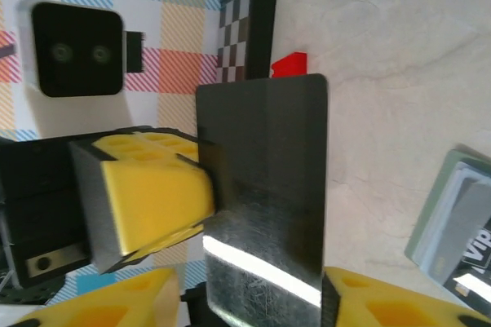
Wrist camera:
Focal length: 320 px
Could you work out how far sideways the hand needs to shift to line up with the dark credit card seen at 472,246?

16.2 cm to the right

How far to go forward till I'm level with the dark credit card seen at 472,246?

10.8 cm

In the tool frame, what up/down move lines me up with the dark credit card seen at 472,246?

8.0 cm down

